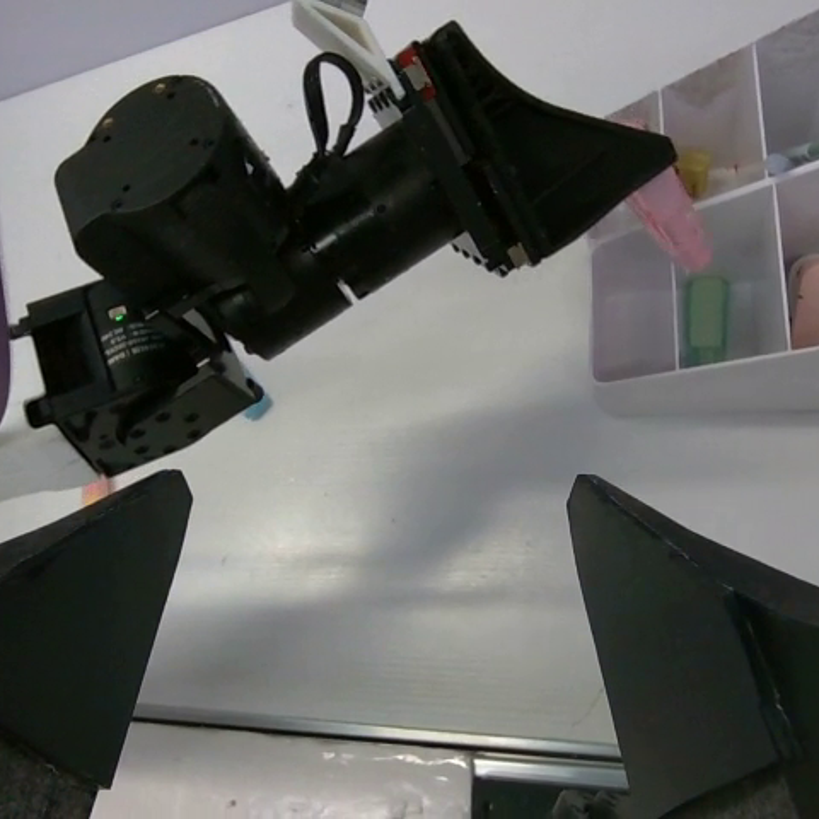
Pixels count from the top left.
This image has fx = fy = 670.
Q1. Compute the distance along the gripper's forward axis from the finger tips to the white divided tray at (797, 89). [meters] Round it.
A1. 0.32 meters ahead.

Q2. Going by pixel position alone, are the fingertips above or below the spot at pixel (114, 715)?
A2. The fingertips appear above the spot at pixel (114, 715) in the image.

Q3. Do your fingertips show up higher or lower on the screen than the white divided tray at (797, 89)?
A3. The fingertips are lower in the picture.

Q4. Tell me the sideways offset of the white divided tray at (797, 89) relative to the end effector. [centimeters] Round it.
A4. Best guess: 24 centimeters right.

